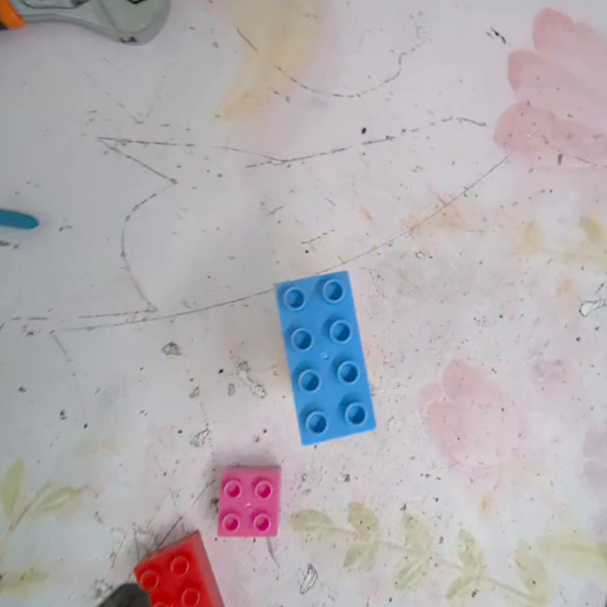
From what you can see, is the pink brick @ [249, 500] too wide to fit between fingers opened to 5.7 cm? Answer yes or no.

No

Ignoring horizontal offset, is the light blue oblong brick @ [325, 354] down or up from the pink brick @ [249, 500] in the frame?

Up

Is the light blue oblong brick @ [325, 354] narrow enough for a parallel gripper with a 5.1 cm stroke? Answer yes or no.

Yes

